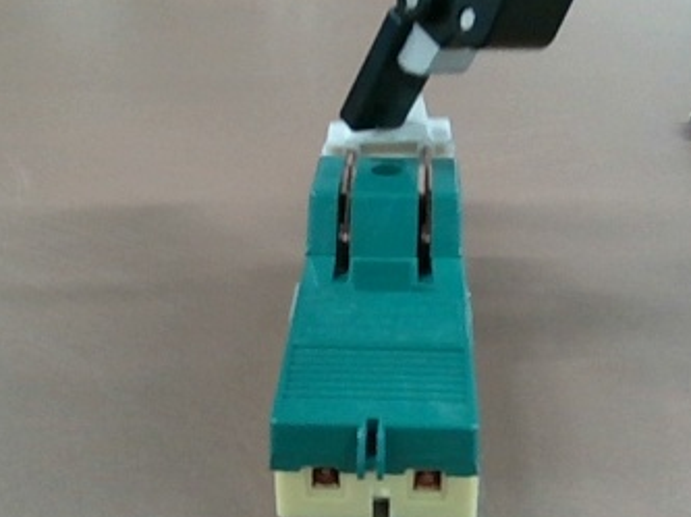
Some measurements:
Query: Any load switch in view? (yes/no)
Result: yes
